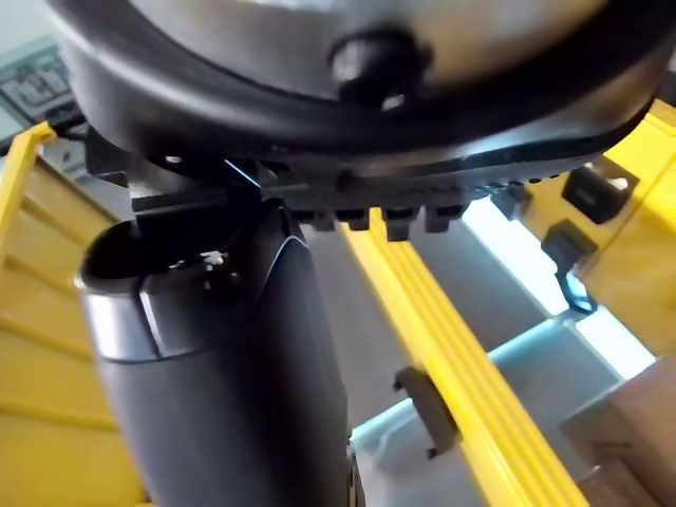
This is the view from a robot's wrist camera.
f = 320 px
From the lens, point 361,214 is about 10.6 cm away.
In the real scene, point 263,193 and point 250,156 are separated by 2.2 cm, point to point.
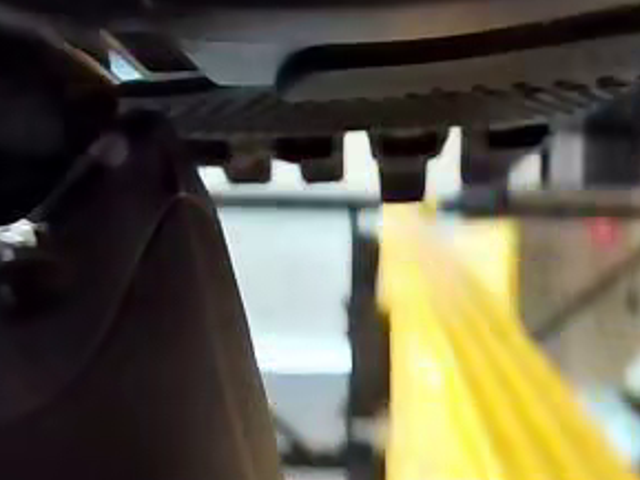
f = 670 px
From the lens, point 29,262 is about 5.6 cm away.
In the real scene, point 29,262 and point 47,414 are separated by 1.4 cm, point to point.
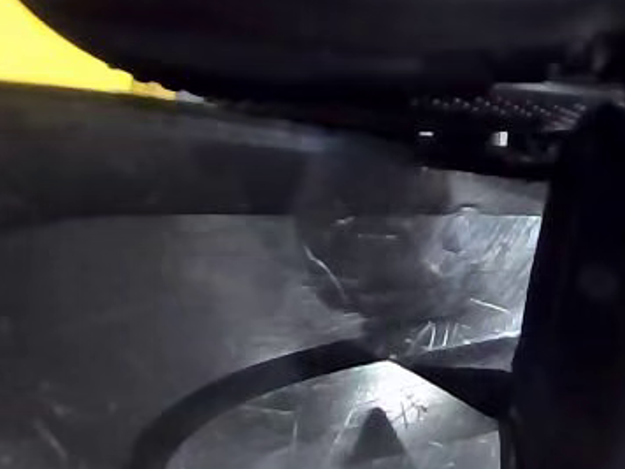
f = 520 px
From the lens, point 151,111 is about 7.6 cm away.
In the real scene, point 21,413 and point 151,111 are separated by 6.1 cm, point to point.
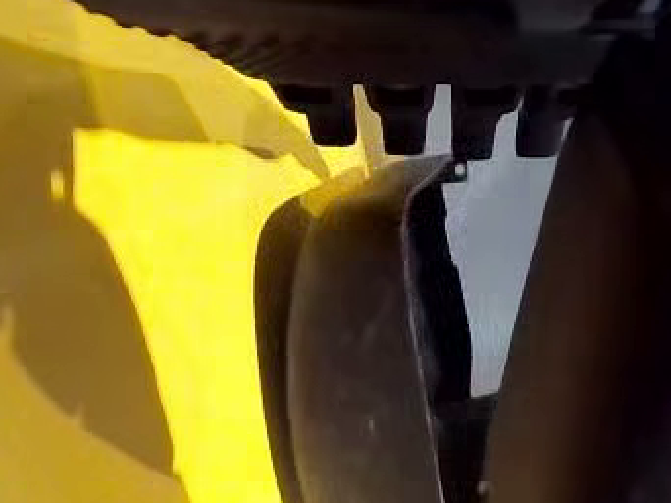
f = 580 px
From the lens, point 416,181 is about 17.2 cm away.
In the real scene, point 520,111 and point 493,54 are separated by 4.6 cm, point to point.
